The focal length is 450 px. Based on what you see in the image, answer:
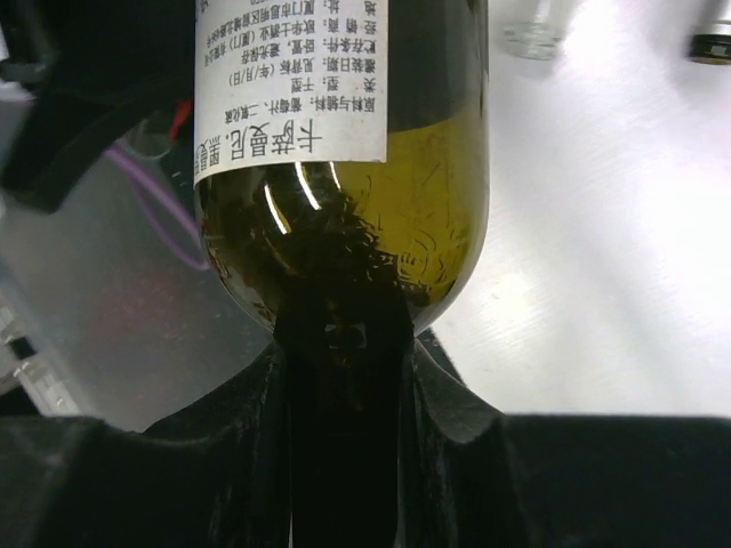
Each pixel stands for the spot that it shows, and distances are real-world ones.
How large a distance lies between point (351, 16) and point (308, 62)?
1.2 centimetres

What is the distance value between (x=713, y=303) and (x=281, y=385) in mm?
319

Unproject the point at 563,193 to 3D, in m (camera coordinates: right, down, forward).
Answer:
(0.138, -0.059, 0.315)

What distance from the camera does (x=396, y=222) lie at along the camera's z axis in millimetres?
93

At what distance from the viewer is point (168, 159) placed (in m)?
0.443

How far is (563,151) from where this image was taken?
12.10 inches

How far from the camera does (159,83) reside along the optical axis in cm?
14.2

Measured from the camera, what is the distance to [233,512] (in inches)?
2.68

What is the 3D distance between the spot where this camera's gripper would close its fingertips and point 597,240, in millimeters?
240

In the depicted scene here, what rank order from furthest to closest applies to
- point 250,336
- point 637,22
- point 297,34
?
1. point 250,336
2. point 637,22
3. point 297,34

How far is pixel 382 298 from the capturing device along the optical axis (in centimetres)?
10.0

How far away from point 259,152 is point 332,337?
0.043 metres

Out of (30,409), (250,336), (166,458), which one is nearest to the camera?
(166,458)

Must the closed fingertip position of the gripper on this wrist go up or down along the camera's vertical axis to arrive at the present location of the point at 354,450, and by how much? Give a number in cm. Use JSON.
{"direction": "down", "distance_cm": 2.1}

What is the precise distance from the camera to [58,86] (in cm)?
13.4

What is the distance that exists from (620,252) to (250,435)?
309 millimetres

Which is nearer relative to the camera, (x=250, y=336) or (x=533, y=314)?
(x=533, y=314)

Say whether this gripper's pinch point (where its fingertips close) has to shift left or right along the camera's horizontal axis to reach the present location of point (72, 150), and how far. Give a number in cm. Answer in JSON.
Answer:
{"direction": "left", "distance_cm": 8.4}

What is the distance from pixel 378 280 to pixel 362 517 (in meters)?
0.057

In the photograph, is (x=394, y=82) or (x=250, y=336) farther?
(x=250, y=336)

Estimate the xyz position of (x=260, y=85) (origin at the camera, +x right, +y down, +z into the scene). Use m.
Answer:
(-0.021, -0.037, 0.086)

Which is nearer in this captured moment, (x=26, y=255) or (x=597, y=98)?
(x=597, y=98)

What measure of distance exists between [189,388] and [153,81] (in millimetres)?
458

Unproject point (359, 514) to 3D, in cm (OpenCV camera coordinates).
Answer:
(-0.2, 5.6, 10.5)

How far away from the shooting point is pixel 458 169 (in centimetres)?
9.8

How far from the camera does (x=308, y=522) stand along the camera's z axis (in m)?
0.108

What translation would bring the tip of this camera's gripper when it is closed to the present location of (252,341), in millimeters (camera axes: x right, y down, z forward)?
(-115, 49, 319)
